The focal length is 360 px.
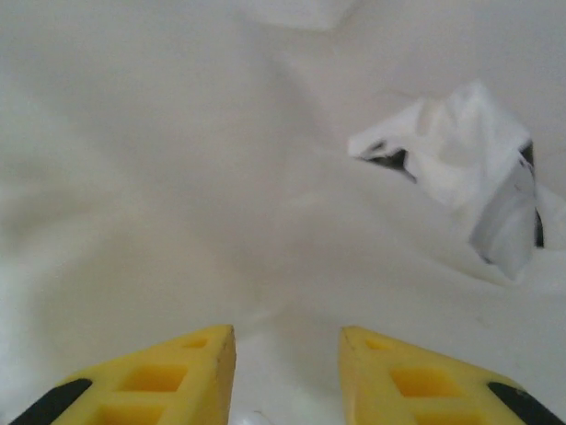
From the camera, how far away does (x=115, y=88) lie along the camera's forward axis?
64.2 cm

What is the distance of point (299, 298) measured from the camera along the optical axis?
34.4 cm

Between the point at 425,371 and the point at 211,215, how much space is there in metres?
0.398

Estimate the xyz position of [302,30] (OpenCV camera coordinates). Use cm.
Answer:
(2.9, -27.0, 53.4)

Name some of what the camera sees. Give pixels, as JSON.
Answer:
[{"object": "t-shirt", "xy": [463, 158]}]

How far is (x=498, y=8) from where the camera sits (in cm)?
38.9

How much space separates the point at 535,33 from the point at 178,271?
1.498 ft

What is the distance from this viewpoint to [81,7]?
0.571m

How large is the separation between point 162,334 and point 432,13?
0.491m

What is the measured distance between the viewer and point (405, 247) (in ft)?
1.041

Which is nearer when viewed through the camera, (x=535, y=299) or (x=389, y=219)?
(x=535, y=299)

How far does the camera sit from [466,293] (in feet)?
0.916

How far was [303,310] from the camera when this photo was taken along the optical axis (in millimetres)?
336

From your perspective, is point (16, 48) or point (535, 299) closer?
point (535, 299)

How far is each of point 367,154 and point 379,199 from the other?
0.189 ft

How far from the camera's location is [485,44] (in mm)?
376

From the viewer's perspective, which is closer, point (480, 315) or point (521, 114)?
point (480, 315)

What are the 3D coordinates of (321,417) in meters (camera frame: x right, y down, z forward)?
(0.031, 0.164, 0.287)
